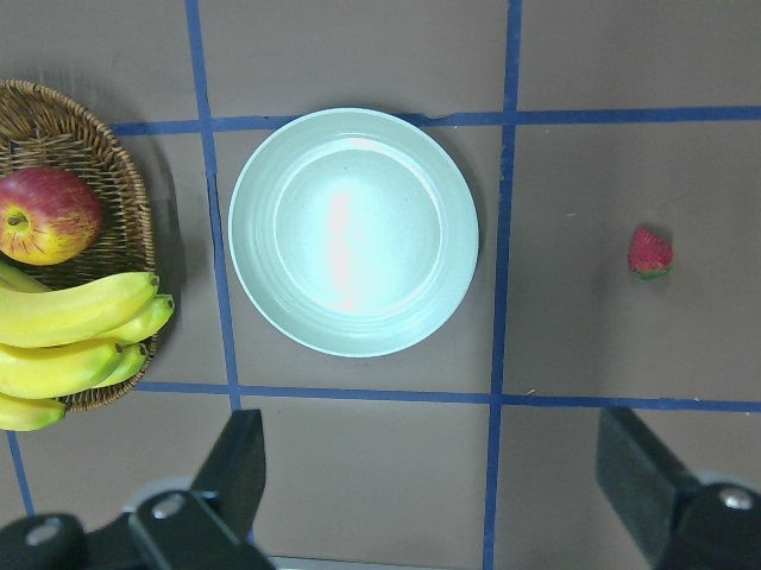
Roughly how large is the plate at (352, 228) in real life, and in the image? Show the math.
Actual size: about 19.6 cm
Edge pixels: (228, 232), (477, 232)
Size in the image = 477 - 228 = 249 px
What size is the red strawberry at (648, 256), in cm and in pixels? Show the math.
Actual size: about 3.3 cm
Edge pixels: (630, 244), (669, 270)
Size in the image = sqrt((669 - 630)^2 + (270 - 244)^2) = 47 px
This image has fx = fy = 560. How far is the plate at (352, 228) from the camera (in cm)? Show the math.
Depth = focal length * actual size / size in the image = 560 * 19.6 / 249 = 44.1 cm
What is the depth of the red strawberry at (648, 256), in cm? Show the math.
Depth = focal length * actual size / size in the image = 560 * 3.3 / 47 = 39.3 cm
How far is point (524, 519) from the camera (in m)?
0.521
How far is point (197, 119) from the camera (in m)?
0.444
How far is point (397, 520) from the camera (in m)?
0.537
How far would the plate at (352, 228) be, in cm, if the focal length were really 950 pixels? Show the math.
Depth = focal length * actual size / size in the image = 950 * 19.6 / 249 = 74.8 cm
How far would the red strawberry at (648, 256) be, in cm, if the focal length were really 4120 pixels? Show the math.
Depth = focal length * actual size / size in the image = 4120 * 3.3 / 47 = 289.3 cm
